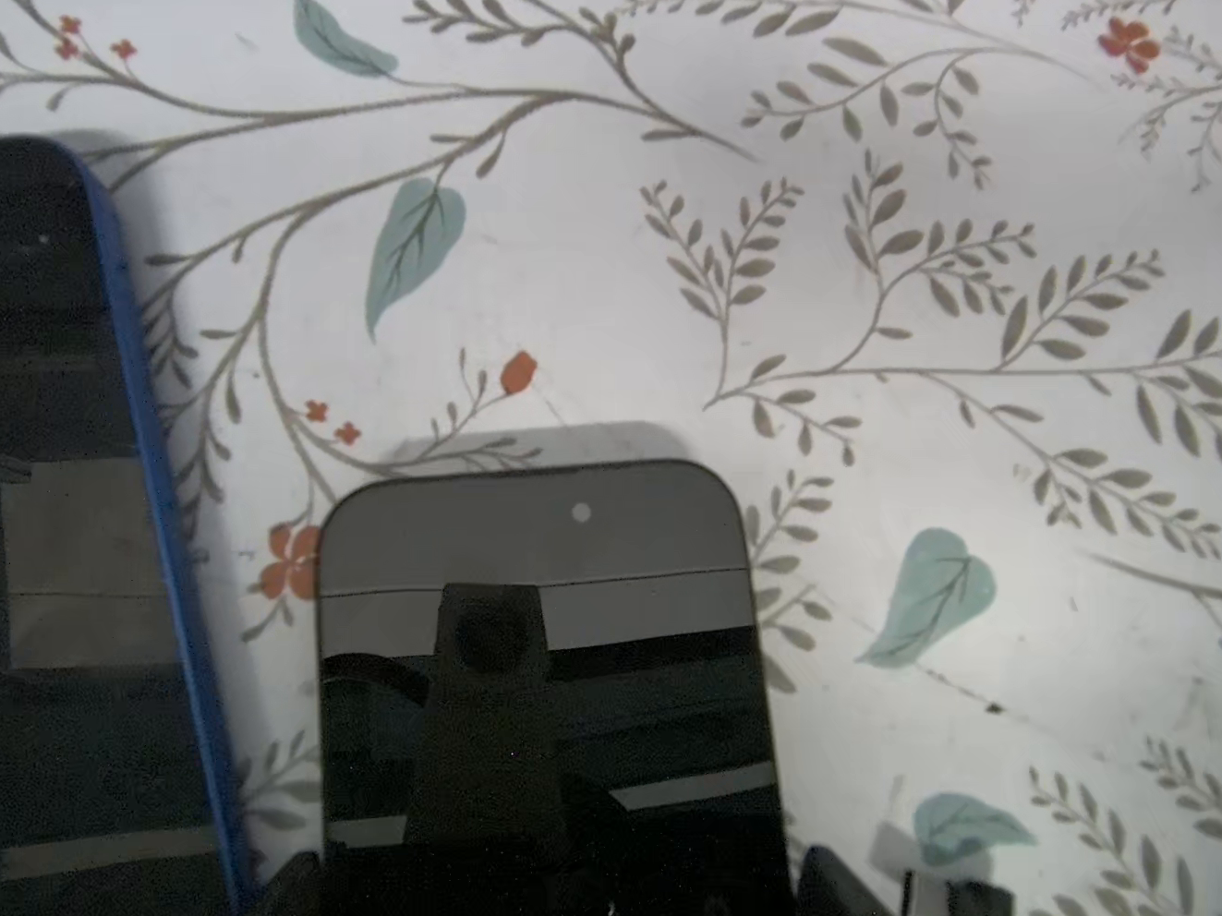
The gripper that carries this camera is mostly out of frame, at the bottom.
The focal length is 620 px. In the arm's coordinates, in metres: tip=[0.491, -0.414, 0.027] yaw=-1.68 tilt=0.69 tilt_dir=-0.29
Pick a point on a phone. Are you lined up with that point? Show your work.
Phone: pixel (559, 901)
Spot straight below the gripper: (555, 881)
Gap right in the picture ≈ 0.000 m
Gap up in the picture ≈ -0.002 m
Picture right, in the arm's axes = (cos(yaw), sin(yaw)) = (cos(-1.68), sin(-1.68)) = (-0.109, -0.994)
Picture up, in the arm's axes = (-sin(yaw), cos(yaw)) = (0.994, -0.109)
Move = gap right * picture right + gap up * picture up = 0.000 * (-0.109, -0.994) + (-0.002) * (0.994, -0.109) = (-0.002, 0.000) m
Goal = tip + move = (0.491, -0.414) + (-0.002, 0.000) = (0.489, -0.414) m
Length of the move = sqrt((-0.002)^2 + 0.000^2) = 0.002 m
Lined up (within 0.02 m)? 0.002 < 0.02, so yes
